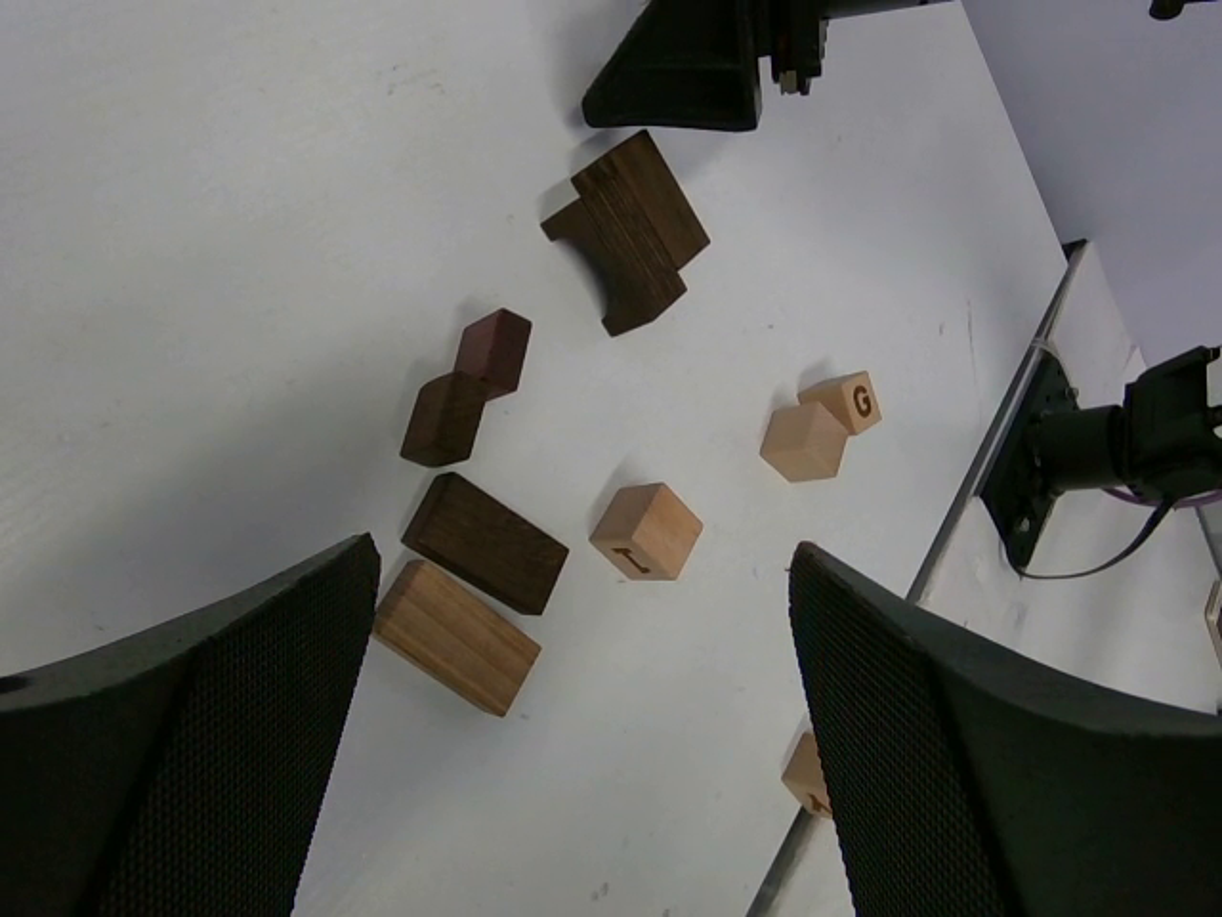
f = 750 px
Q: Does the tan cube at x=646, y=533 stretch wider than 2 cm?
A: Yes
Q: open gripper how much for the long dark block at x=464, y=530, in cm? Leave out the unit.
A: 3.0
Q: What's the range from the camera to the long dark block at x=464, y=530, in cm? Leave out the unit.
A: 26.9
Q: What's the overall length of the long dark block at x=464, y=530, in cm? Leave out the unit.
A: 6.0
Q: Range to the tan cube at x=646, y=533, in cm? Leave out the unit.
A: 30.3
